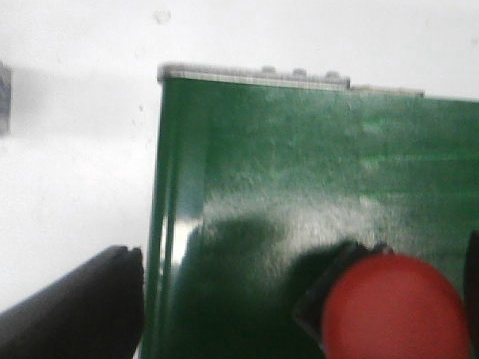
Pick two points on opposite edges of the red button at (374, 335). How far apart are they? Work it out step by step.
True span ≈ 3.5 cm
Opposite edges: (322, 335), (468, 335)
Span in the image = 468 - 322 = 146 px
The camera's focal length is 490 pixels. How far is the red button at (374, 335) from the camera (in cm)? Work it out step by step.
Distance from the camera = focal length · true span / span in the image = 490 · 3.5 / 146 = 11.7 cm
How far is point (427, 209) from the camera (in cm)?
20.6
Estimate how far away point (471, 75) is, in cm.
28.7
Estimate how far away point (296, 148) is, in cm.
20.4
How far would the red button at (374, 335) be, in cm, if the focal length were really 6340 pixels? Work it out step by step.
Distance from the camera = focal length · true span / span in the image = 6340 · 3.5 / 146 = 152.0 cm
